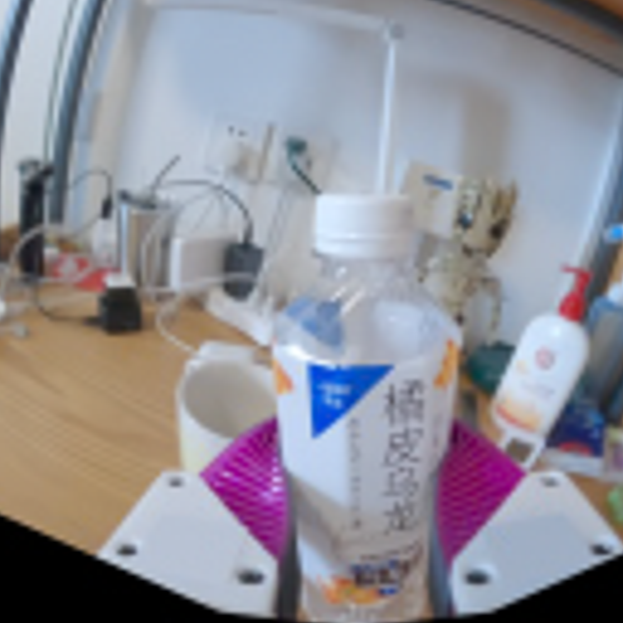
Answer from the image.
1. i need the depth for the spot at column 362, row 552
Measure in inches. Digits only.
4.4
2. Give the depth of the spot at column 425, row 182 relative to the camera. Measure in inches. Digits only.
19.7
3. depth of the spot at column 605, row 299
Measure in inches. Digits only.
16.7
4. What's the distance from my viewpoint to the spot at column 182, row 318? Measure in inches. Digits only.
20.0
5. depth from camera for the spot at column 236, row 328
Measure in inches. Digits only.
20.4
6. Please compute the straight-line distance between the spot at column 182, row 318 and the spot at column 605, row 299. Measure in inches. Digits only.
20.3
